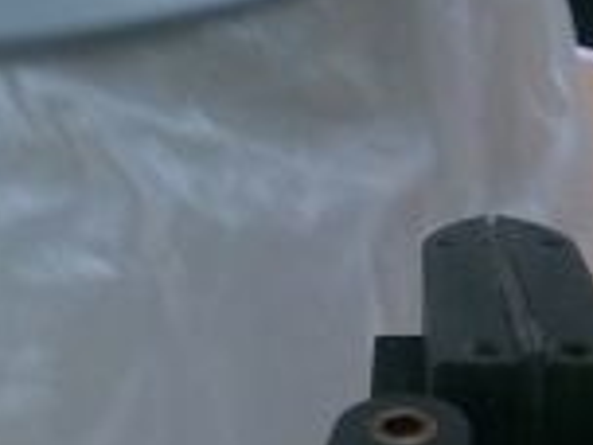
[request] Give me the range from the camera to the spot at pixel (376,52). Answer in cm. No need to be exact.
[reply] Depth: 17 cm.
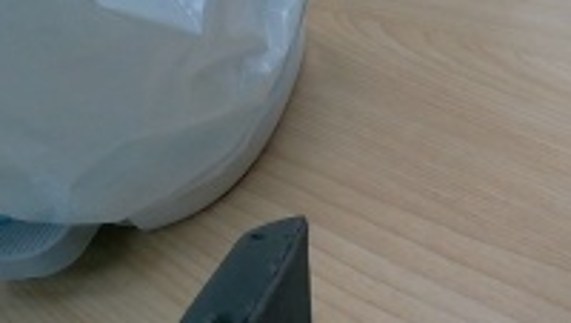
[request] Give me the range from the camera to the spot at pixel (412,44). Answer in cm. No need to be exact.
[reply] Depth: 31 cm.
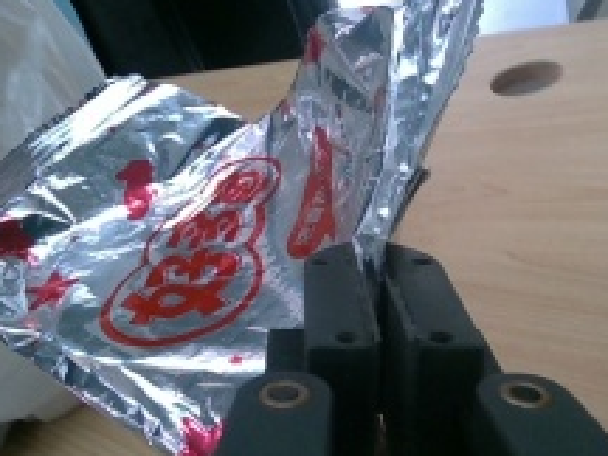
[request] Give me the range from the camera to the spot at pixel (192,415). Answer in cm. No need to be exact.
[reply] Depth: 12 cm.
